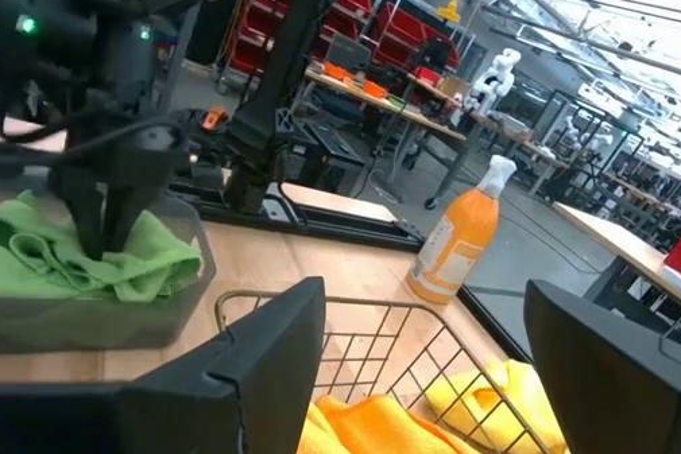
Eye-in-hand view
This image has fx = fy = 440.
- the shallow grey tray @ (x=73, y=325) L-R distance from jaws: left: 0.256 m
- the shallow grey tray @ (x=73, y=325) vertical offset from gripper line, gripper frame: down: 0.143 m
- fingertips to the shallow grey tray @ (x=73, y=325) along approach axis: 0.190 m
